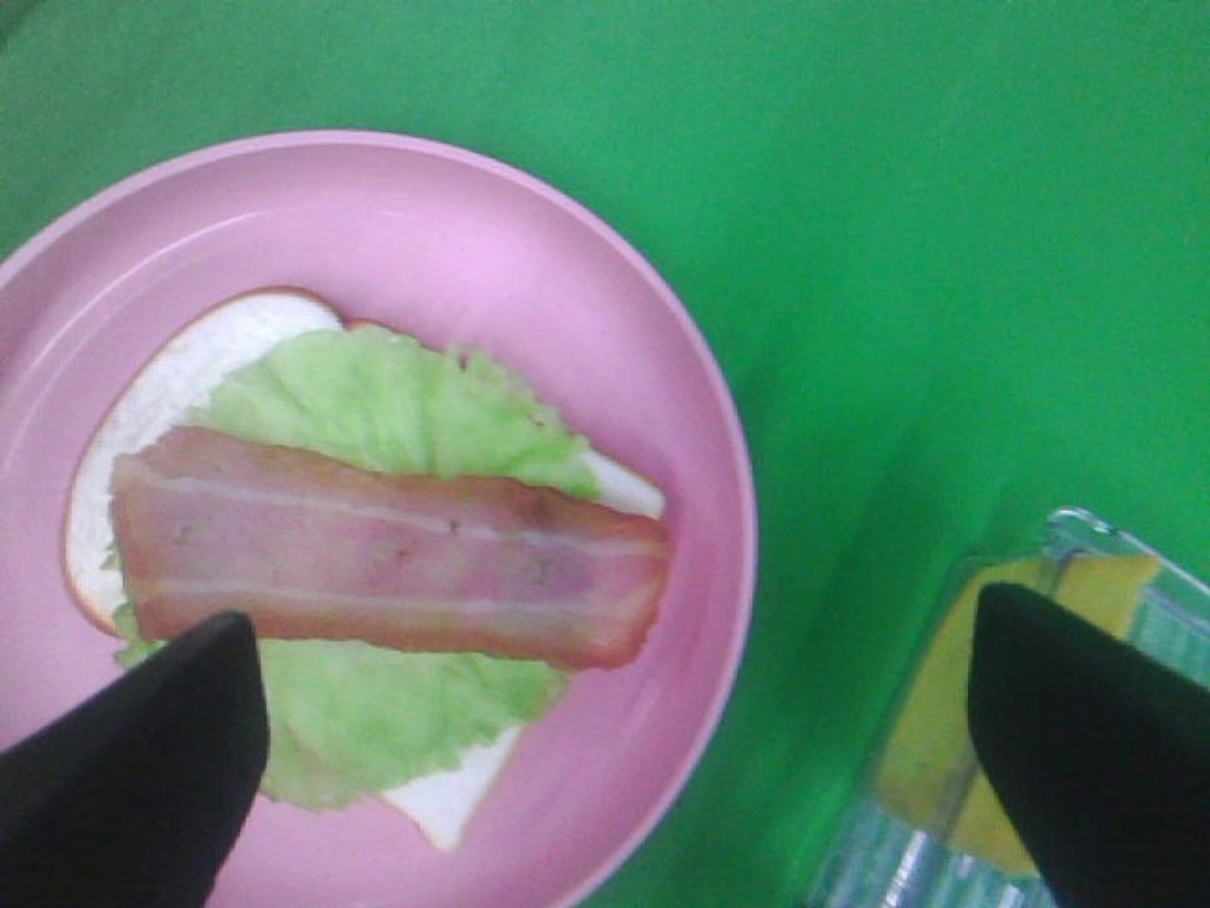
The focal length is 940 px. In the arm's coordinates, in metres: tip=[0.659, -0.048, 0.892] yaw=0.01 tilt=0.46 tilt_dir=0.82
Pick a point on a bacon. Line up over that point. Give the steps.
Bacon: pixel (329, 549)
Going straight down, the gripper lands at: (433, 527)
Offset right in the image ≈ -0.024 m
Offset up in the image ≈ -0.005 m
Image right, in the arm's axes = (cos(yaw), sin(yaw)) = (cos(0.01), sin(0.01)) = (1.000, 0.010)
Image up, in the arm's axes = (-sin(yaw), cos(yaw)) = (-0.010, 1.000)
Move = offset right × image right + offset up × image up = -0.024 × (1.000, 0.010) + (-0.005) × (-0.010, 1.000) = (-0.024, -0.005) m
New position = tip + move = (0.659, -0.048) + (-0.024, -0.005) = (0.635, -0.053) m
Length of the move = √((-0.024)² + (-0.005)²) = 0.025 m
Lined up before the move (within 0.02 m)? 0.025 ≥ 0.02, so no
